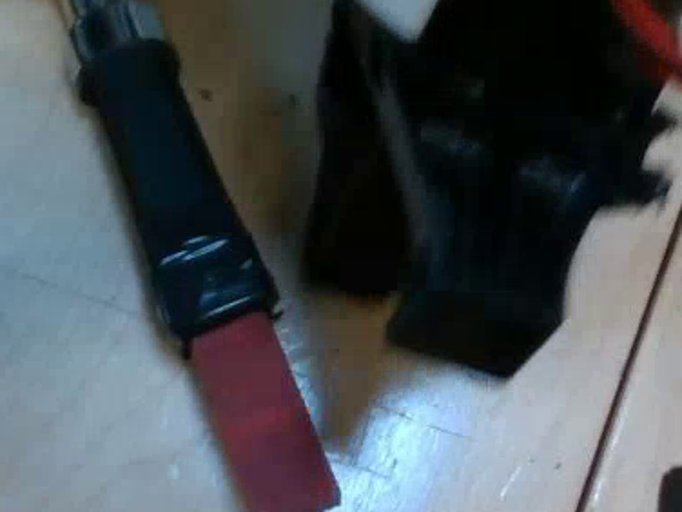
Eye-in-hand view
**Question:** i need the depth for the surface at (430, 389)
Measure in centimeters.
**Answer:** about 26.9 centimeters

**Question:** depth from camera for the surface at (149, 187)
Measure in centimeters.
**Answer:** about 25.2 centimeters

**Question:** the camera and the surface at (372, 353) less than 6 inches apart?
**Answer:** no

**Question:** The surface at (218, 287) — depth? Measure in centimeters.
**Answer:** about 24.4 centimeters

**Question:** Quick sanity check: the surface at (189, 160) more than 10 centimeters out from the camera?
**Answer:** yes

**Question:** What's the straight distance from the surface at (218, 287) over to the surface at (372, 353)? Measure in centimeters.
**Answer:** about 4.7 centimeters

